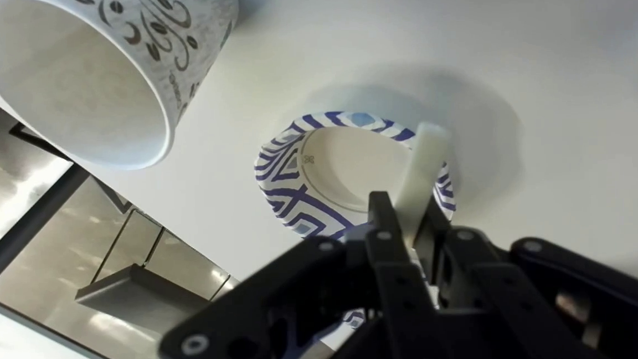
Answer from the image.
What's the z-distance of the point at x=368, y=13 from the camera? It's roughly 239 mm from the lens.
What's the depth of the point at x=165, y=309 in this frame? Roughly 1505 mm from the viewpoint.
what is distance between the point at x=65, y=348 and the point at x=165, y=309 520 mm or so.
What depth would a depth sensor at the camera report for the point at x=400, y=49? Somewhere near 249 mm.
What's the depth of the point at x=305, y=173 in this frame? 347 mm from the camera.
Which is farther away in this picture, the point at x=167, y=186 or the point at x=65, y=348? It's the point at x=65, y=348.
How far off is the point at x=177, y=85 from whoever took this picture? Roughly 184 mm from the viewpoint.
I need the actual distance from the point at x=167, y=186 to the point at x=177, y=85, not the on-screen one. It's about 250 mm.
